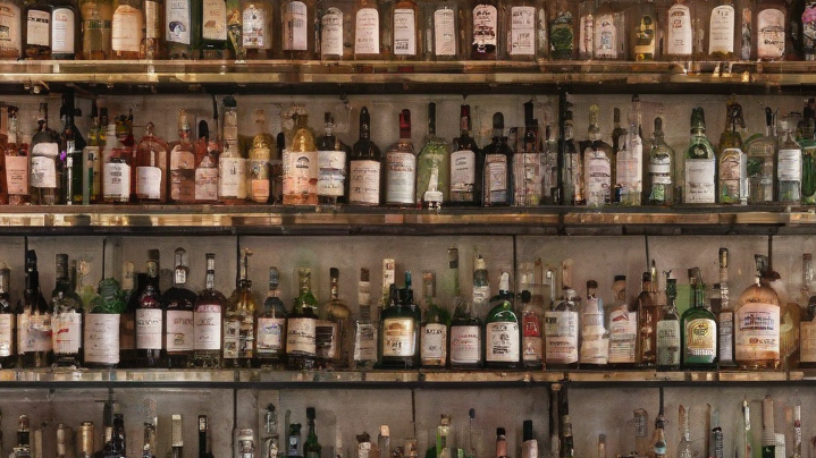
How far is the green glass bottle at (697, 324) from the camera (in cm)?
285.2
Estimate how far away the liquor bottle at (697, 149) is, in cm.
287.1
